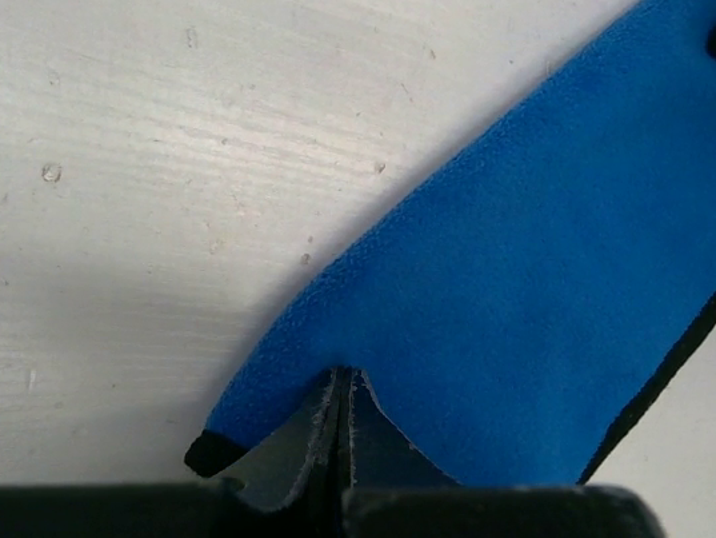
What's farther from the viewpoint: the spot at pixel <19, 322> or the spot at pixel <355, 361>? In terms of distance to the camera, between the spot at pixel <19, 322> and the spot at pixel <355, 361> the larger belongs to the spot at pixel <355, 361>.
How far does the camera sit from the spot at pixel <696, 363>? I need it in mm. The camera sees the spot at pixel <696, 363> at a depth of 240 millimeters.
The spot at pixel <355, 361> and the spot at pixel <566, 90>: distance? I need it in mm. The 3D distance between the spot at pixel <355, 361> and the spot at pixel <566, 90> comes to 120 millimeters.
Seen from the camera, which is farther off, the spot at pixel <207, 164> or the spot at pixel <566, 90>? Of the spot at pixel <207, 164> and the spot at pixel <566, 90>, the one farther from the camera is the spot at pixel <566, 90>.
What's the distance to the spot at pixel <147, 362> from the camera position? I need it in mm. The spot at pixel <147, 362> sits 132 millimeters from the camera.
For the log: distance between the spot at pixel <696, 363> and the spot at pixel <147, 362>? I need it in mm. The spot at pixel <147, 362> lies at a distance from the spot at pixel <696, 363> of about 242 millimeters.
Give me the range from the camera to the spot at pixel <310, 138>. I need it in mm. The estimated depth of the spot at pixel <310, 138> from the camera is 148 millimeters.
